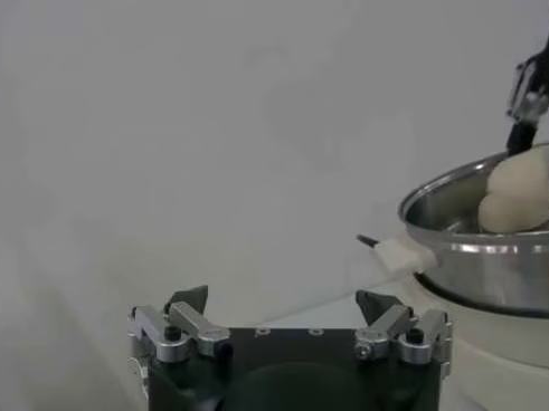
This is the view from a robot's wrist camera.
**Less than 1 metre between the lens and the surface at (10, 392)?
A. Yes B. No**
A.

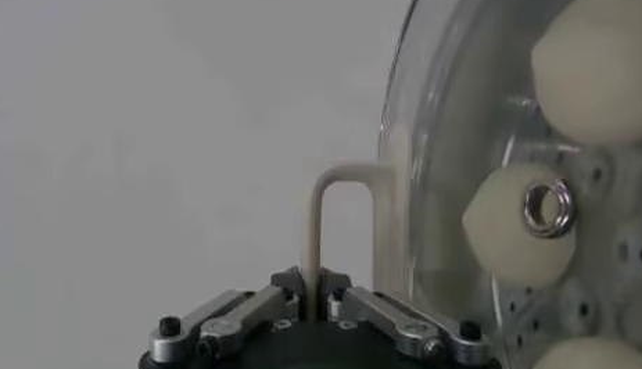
**Less than 0.23 metres between the lens and the surface at (70, 196)?
A. Yes B. No**
B.

